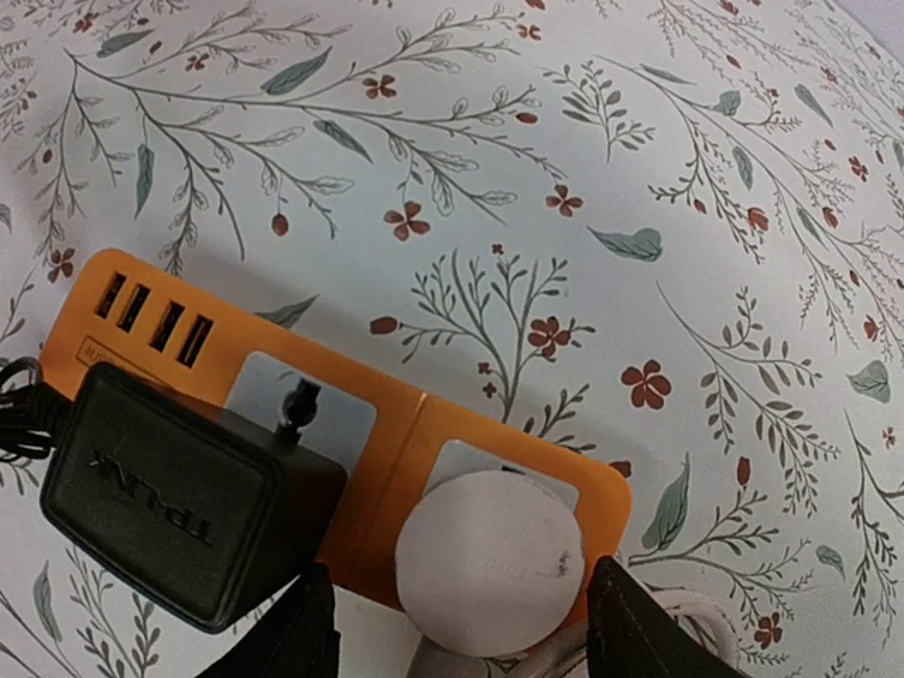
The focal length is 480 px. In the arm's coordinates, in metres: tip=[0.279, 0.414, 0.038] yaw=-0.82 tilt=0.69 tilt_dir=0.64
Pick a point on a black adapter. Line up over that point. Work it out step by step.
Black adapter: pixel (205, 509)
Where the gripper would land: (459, 584)
Offset right in the image ≈ -0.035 m
Offset up in the image ≈ 0.021 m
Image right, in the arm's axes = (cos(yaw), sin(yaw)) = (cos(-0.82), sin(-0.82)) = (0.682, -0.731)
Image up, in the arm's axes = (-sin(yaw), cos(yaw)) = (0.731, 0.682)
Move = offset right × image right + offset up × image up = -0.035 × (0.682, -0.731) + 0.021 × (0.731, 0.682) = (-0.009, 0.040) m
Goal = tip + move = (0.279, 0.414) + (-0.009, 0.040) = (0.270, 0.454) m
Length of the move = √((-0.009)² + 0.040²) = 0.041 m
Lined up before the move (within 0.02 m)? 0.041 ≥ 0.02, so no
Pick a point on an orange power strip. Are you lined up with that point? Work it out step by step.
Orange power strip: pixel (130, 317)
Where the gripper would land: (459, 584)
Offset right in the image ≈ -0.085 m
Offset up in the image ≈ 0.061 m
Image right, in the arm's axes = (cos(yaw), sin(yaw)) = (cos(-0.82), sin(-0.82)) = (0.682, -0.731)
Image up, in the arm's axes = (-sin(yaw), cos(yaw)) = (0.731, 0.682)
Move = offset right × image right + offset up × image up = -0.085 × (0.682, -0.731) + 0.061 × (0.731, 0.682) = (-0.013, 0.104) m
Goal = tip + move = (0.279, 0.414) + (-0.013, 0.104) = (0.266, 0.518) m
Length of the move = √((-0.013)² + 0.104²) = 0.105 m
Lined up (within 0.02 m)? 0.105 ≥ 0.02, so no
